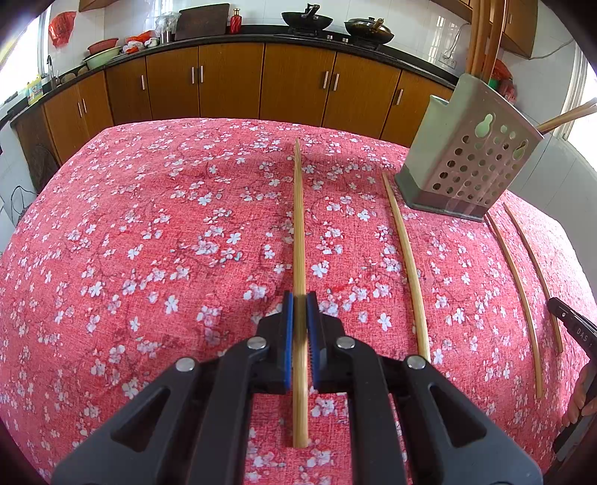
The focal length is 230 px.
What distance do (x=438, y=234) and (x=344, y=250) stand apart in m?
0.10

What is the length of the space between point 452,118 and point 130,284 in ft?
0.89

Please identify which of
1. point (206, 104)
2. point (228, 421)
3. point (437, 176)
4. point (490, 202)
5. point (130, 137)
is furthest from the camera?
point (206, 104)

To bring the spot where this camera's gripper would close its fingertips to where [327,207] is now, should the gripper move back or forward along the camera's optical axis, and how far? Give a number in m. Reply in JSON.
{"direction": "forward", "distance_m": 0.057}

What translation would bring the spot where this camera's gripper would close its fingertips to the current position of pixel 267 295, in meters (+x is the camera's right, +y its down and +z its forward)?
(-0.017, -0.004, 0.002)

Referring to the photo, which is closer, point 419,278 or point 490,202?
point 419,278

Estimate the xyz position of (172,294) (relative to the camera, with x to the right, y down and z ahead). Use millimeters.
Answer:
(-76, 31, 122)

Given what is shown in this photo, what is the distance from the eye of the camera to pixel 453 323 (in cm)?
13.4

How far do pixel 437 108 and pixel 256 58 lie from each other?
123.9cm

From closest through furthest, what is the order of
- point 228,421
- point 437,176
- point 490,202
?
point 228,421 → point 437,176 → point 490,202

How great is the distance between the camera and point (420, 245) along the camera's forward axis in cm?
17.7

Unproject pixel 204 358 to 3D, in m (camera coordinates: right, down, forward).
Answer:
(-0.049, 0.060, 0.103)

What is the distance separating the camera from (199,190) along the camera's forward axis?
0.18 m

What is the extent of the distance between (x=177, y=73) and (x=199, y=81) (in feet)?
0.54

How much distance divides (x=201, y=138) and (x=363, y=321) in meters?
0.26

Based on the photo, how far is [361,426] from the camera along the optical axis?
0.138 feet

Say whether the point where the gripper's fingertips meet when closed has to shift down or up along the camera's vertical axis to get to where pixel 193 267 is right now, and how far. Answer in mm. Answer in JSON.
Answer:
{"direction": "up", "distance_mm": 19}

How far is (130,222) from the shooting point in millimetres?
149

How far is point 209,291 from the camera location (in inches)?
5.01

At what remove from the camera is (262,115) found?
48.55 inches

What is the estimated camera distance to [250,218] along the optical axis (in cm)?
16.9

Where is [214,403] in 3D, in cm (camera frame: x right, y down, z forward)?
(-2.3, 4.4, 4.9)

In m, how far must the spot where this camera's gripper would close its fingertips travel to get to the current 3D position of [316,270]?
0.03

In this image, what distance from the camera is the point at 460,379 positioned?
0.10 meters

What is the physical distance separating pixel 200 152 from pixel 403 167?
0.729ft

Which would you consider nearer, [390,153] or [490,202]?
[490,202]

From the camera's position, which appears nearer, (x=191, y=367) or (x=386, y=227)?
(x=191, y=367)
